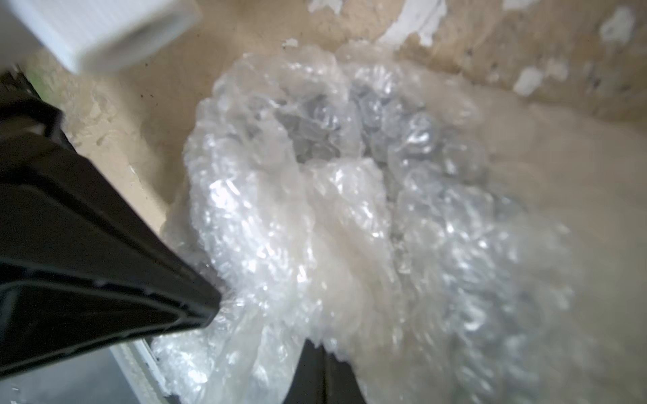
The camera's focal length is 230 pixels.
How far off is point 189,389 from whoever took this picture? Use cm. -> About 12.8 cm.
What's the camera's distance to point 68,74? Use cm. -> About 17.6 cm.
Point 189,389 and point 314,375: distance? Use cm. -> About 10.9 cm.
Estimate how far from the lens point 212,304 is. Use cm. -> About 10.0 cm.
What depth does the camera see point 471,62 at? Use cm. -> About 7.7 cm.
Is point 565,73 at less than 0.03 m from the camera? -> No.
